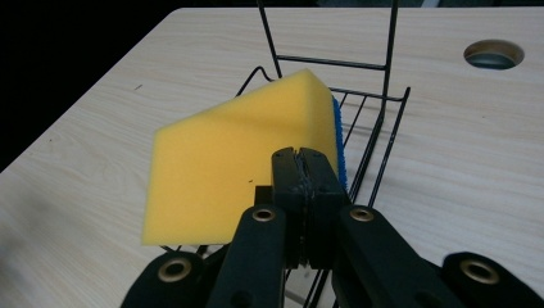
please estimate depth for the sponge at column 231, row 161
14.5 centimetres
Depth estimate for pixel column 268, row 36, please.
24.7 centimetres
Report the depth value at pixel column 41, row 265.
29.2 centimetres
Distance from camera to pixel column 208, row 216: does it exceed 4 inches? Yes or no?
Yes
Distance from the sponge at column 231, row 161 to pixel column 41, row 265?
28.9 centimetres
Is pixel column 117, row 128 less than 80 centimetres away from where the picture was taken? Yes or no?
Yes
